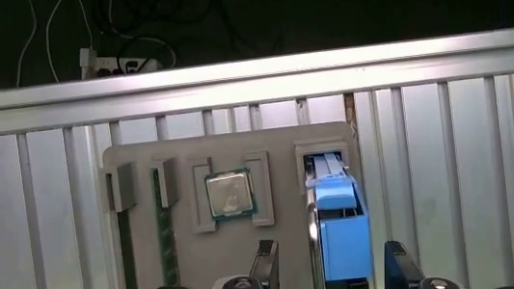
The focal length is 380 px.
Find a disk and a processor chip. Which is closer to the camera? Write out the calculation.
Disk: at (339, 223), depth ≈ 16.3 cm
Processor chip: at (229, 194), depth ≈ 30.2 cm
Compare the depths: 16.3 < 30.2
Closer to the camera: disk
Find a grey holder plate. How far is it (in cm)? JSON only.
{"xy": [281, 150], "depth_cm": 31.3}
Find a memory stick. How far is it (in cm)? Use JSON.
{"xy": [166, 241], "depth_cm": 29.7}
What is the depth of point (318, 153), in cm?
28.2
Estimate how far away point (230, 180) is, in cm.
30.2
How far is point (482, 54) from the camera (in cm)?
32.2
